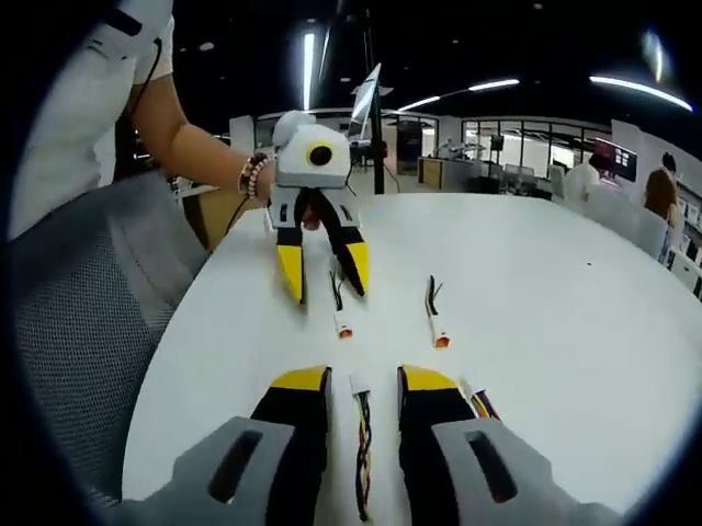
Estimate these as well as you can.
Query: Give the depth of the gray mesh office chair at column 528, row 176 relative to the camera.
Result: 3646 millimetres
